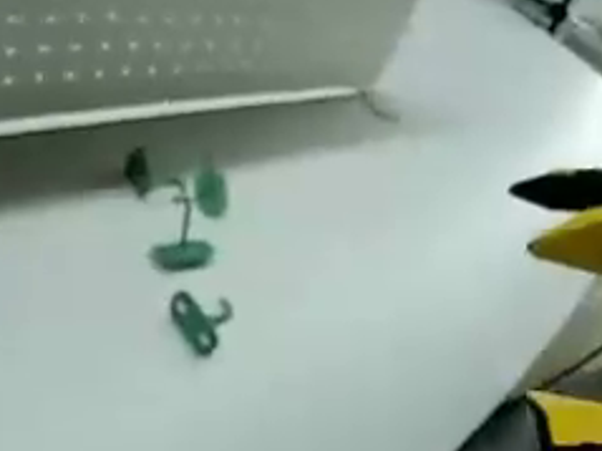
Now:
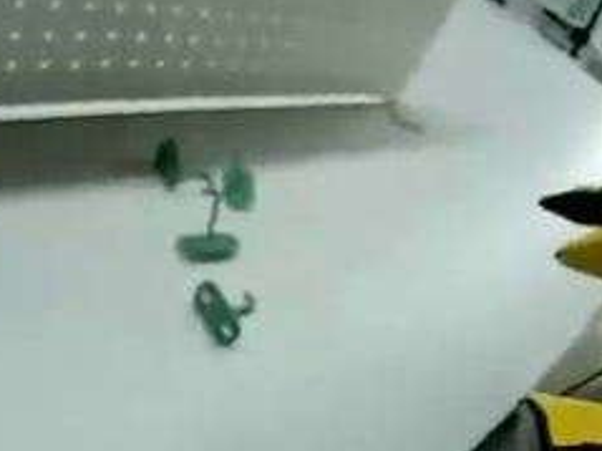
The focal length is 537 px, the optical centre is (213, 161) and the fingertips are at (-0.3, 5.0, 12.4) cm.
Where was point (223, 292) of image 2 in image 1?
[198, 301]
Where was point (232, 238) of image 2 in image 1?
[206, 244]
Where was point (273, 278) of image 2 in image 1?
[249, 281]
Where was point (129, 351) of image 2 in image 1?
[107, 366]
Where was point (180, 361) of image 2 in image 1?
[159, 373]
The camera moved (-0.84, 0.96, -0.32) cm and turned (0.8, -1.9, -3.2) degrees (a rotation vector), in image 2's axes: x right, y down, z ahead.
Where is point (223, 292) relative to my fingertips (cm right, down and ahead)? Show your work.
Match in image 1: (198, 301)
Lens distortion: small
Without the rotation = (198, 301) rotated by (-0.8, 1.9, 3.2) degrees = (208, 308)
Shift in y = 308 - 292 = 16 px
Pixels from centre = 308 - 161 = 147 px
Depth = (focal length · move down - pixels from centre · move ahead) / shift = (537 · 0.96 - 147 · (-0.32)) / 16 = (515.52 - (-47.04)) / 16 = 562.56 / 16 = 35.2 cm
Right of the camera ≈ 0.7 cm
Down from the camera ≈ 8.8 cm
From the fingertips = (right, down, depth) - fingertips = (0.7, 8.8, 35.2) - (-0.3, 5.0, 12.4) = (1.0, 3.8, 22.8) cm
If I closed now, would that point be between the fingertips? no
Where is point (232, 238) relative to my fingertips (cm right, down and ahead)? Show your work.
Match in image 1: (206, 244)
Lens distortion: small
Without the rotation = (206, 244) rotated by (-0.8, 1.9, 3.2) degrees = (219, 252)
Shift in y = 252 - 238 = 14 px
Pixels from centre = 252 - 161 = 91 px
Depth = (focal length · move down - pixels from centre · move ahead) / shift = (537 · 0.96 - 91 · (-0.32)) / 14 = (515.52 - (-29.12)) / 14 = 544.64 / 14 = 38.9 cm
Right of the camera = (x - centre x) · depth / focal length = (232 - 213) · 38.9 / 537 = 1.4 cm
Down from the camera = (y - centre y) · depth / focal length = (238 - 161) · 38.9 / 537 = 5.6 cm
From the fingertips = (right, down, depth) - fingertips = (1.4, 5.6, 38.9) - (-0.3, 5.0, 12.4) = (1.7, 0.6, 26.5) cm
If I closed now, would that point be between the fingertips? no
